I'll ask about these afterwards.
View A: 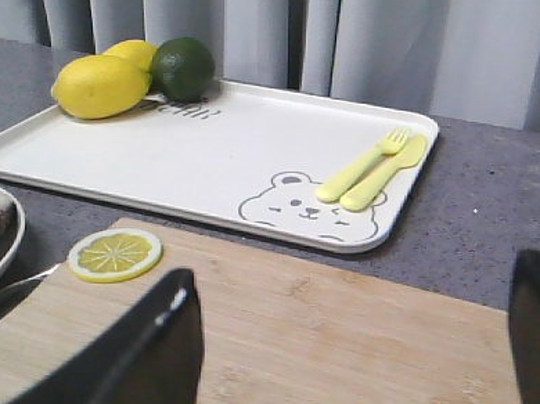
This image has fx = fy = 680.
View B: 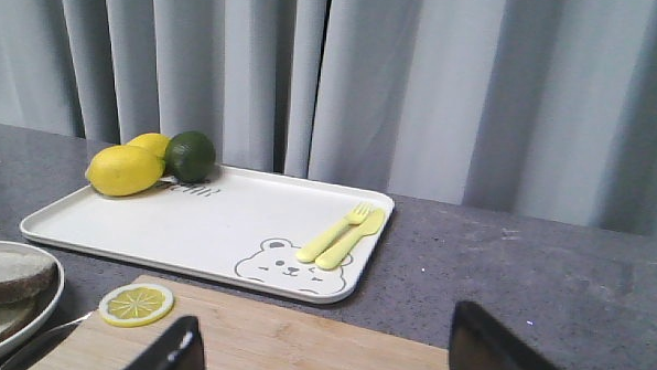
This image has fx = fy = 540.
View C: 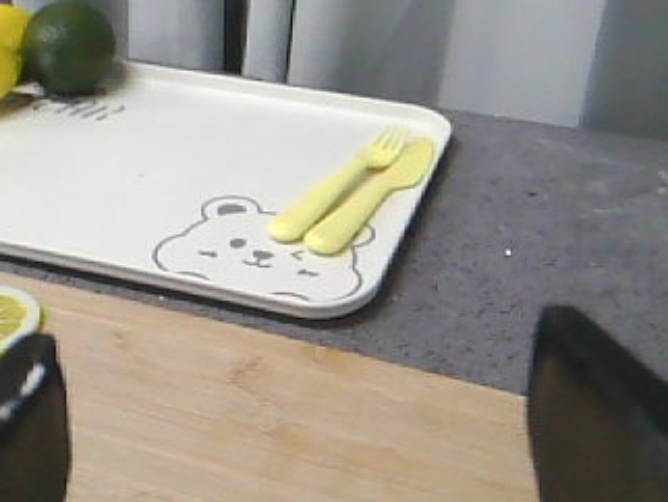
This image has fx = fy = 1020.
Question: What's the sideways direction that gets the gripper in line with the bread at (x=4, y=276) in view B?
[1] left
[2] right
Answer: [1] left

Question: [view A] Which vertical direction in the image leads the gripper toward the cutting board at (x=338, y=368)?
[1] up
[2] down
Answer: [2] down

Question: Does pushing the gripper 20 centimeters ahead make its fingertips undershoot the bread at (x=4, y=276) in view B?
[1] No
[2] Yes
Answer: [2] Yes

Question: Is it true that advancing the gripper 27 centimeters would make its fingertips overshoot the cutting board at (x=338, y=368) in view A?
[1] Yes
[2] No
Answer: [1] Yes

